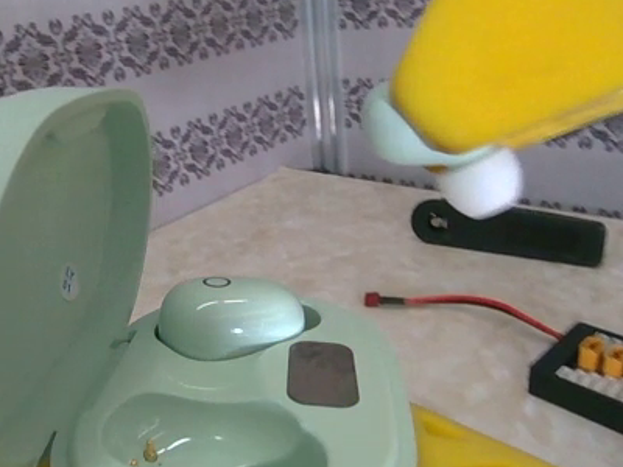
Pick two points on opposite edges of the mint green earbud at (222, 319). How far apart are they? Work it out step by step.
Actual size ≈ 2.0 cm
Opposite edges: (159, 319), (304, 319)
Size in the image = 304 − 159 = 145 px
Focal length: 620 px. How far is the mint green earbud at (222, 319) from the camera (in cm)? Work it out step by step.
Distance = focal length × actual size ÷ size in the image = 620 × 2.0 ÷ 145 = 8.6 cm
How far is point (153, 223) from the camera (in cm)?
68.5
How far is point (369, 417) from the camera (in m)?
0.07
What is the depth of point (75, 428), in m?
0.07
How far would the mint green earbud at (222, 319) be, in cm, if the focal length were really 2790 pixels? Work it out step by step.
Distance = focal length × actual size ÷ size in the image = 2790 × 2.0 ÷ 145 = 38.5 cm
